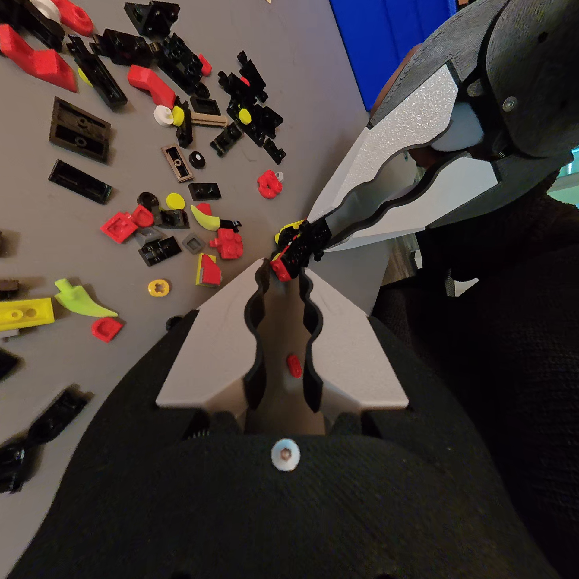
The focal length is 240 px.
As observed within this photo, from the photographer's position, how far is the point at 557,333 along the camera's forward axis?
17.6 centimetres

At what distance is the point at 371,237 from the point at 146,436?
0.486 feet

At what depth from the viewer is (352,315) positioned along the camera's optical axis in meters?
0.09

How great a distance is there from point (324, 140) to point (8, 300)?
0.25 metres

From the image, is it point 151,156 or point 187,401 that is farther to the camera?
point 151,156

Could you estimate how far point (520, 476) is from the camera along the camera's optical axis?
0.15 meters

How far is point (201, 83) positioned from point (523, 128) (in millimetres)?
164

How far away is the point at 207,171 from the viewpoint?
5.19 inches

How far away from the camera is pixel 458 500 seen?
0.04 meters

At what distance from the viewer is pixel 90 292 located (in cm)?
8.9

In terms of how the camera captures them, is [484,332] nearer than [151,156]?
No

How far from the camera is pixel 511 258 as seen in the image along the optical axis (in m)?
0.29

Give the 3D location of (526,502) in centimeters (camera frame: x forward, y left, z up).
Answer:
(14.9, -14.6, -13.1)

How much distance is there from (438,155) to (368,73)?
0.682 feet

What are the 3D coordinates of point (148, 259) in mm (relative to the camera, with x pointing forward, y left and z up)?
(102, 59, 12)

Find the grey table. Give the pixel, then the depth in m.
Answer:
(297, 62), 0.210 m

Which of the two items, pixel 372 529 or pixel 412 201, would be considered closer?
pixel 372 529

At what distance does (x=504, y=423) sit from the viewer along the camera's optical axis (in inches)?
6.75
